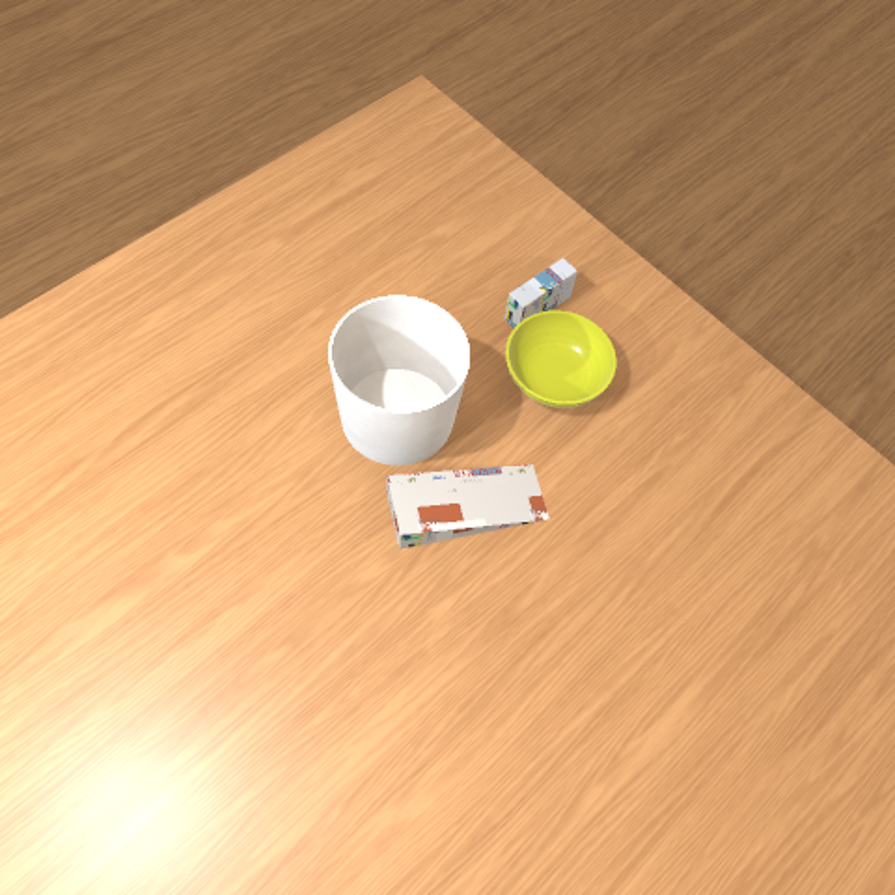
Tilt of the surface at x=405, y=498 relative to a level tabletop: 12°
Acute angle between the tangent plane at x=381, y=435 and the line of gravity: 4°
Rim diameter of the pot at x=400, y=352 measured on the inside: 11.6 cm
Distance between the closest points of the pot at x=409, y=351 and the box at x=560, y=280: 10.0 cm
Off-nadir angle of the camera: 29°
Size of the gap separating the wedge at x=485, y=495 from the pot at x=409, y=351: 2.1 cm
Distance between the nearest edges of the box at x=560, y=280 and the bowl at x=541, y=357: 0.7 cm
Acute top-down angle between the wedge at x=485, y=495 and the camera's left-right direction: 13°
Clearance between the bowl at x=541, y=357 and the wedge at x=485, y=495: 5.9 cm
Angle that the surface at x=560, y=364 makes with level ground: 0°
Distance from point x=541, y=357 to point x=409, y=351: 13.7 cm
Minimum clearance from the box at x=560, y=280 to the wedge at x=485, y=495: 15.0 cm
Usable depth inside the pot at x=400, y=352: 10.5 cm
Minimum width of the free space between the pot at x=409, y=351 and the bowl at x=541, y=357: 5.4 cm
